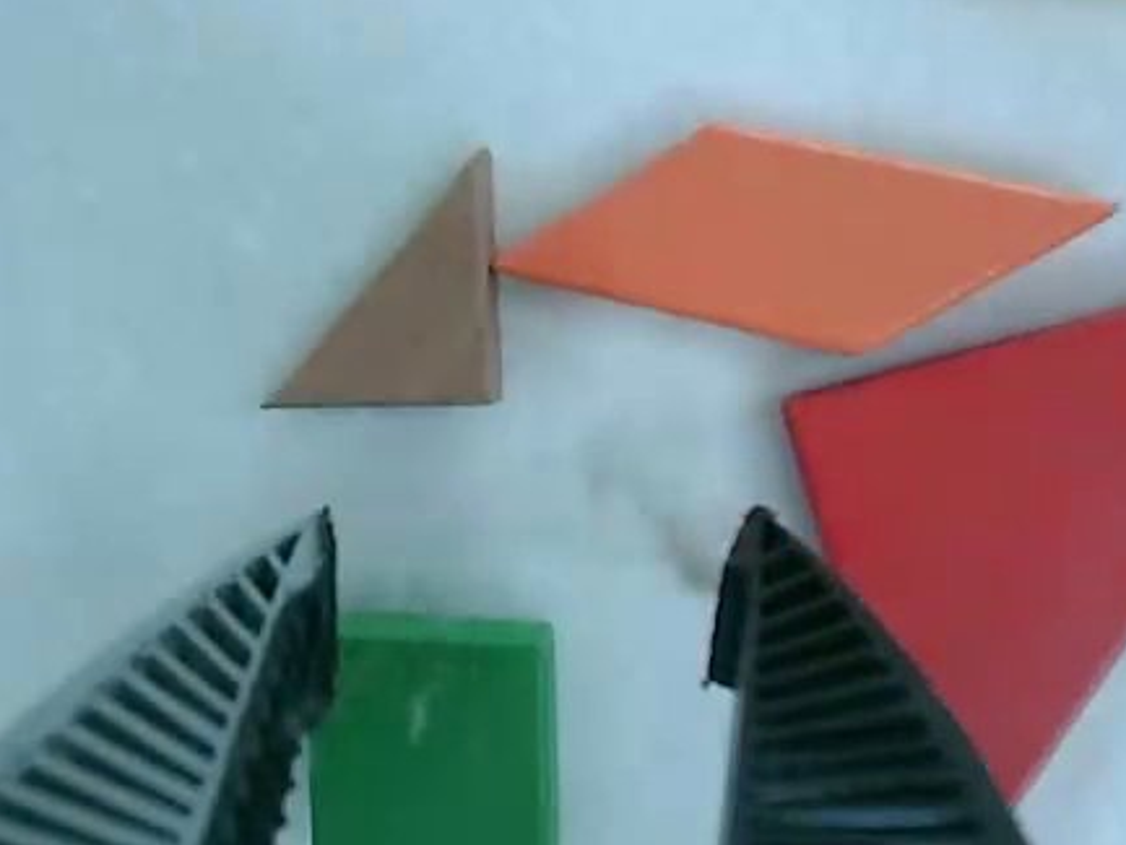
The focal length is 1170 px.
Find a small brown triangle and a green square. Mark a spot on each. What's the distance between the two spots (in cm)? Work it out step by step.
Small brown triangle: pixel (422, 308), depth ~ 16.6 cm
Green square: pixel (438, 744), depth ~ 16.6 cm
Gap in the image plane ~ 6.2 cm
Depth gap = 16.6 - 16.6 = 0.0 cm
Total distance = sqrt(gap in the image plane**2 + depth gap**2) = sqrt(6.2**2 + 0.0**2) = 6.2 cm
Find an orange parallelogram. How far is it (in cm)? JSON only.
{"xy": [799, 232], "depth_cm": 14.9}
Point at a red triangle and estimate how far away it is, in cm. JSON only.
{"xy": [1020, 490], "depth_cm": 14.4}
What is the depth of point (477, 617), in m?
0.17
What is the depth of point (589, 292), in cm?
15.8
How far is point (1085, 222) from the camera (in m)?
0.14
